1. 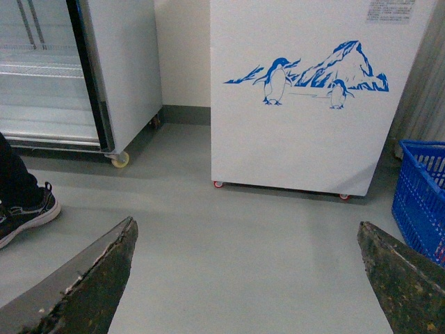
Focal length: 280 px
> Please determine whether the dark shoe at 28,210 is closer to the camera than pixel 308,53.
no
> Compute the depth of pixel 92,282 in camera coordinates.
approximately 7.1 centimetres
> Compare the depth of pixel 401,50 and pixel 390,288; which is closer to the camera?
pixel 390,288
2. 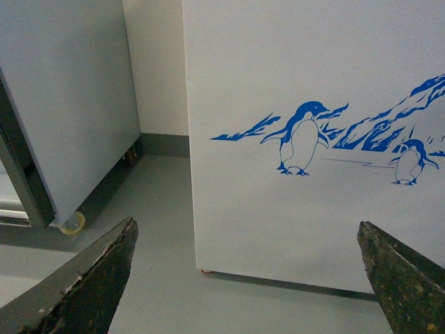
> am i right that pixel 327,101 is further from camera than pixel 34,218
no
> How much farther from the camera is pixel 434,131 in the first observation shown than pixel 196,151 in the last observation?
46.8 centimetres
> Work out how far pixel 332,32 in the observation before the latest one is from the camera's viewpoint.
approximately 66.4 centimetres
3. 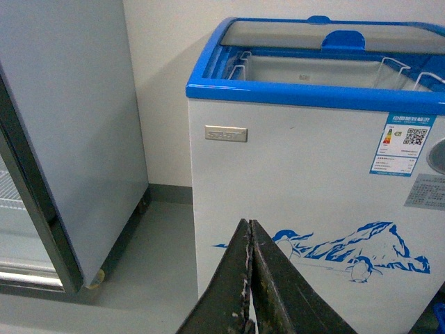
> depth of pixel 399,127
approximately 40.2 centimetres
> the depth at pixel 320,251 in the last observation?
approximately 55.2 centimetres
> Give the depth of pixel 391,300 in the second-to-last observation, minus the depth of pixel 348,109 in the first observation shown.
-67.4 centimetres
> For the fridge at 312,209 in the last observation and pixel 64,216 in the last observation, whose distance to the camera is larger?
pixel 64,216 in the last observation
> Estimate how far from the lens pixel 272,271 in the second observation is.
approximately 60.7 centimetres
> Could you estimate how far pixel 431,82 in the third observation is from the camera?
approximately 55.9 centimetres
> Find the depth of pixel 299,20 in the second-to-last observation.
approximately 34.5 centimetres
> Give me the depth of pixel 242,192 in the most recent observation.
approximately 50.3 centimetres
